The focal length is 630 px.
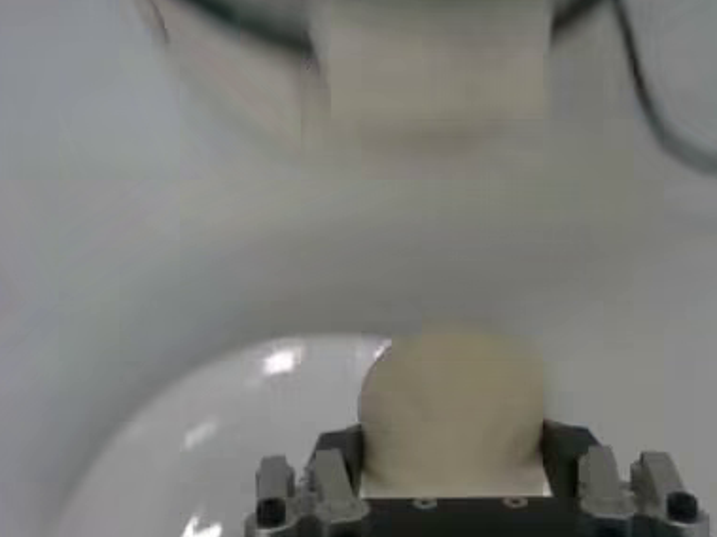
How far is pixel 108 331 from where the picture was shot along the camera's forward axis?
383 mm

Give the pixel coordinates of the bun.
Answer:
[451,409]

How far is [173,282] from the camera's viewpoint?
0.390 m

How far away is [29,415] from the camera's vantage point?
374 millimetres

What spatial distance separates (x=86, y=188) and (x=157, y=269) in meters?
0.064

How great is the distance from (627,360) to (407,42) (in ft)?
0.955

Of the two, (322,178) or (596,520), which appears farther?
(322,178)

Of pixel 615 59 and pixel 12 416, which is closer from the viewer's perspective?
pixel 12 416

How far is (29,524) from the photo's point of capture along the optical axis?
36.7 cm

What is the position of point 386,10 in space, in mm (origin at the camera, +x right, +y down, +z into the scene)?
(10, -83, 205)

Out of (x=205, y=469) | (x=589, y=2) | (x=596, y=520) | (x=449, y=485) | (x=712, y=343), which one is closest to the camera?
(x=596, y=520)

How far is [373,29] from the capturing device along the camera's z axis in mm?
205

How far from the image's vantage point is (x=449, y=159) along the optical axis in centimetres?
41.3

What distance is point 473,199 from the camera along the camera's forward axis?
1.346ft

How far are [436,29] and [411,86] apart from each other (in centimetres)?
2.0

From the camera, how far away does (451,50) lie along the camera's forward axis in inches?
8.22

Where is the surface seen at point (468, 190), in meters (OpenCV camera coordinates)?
(0.073, -0.052, 0.411)

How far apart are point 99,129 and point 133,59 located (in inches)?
1.92
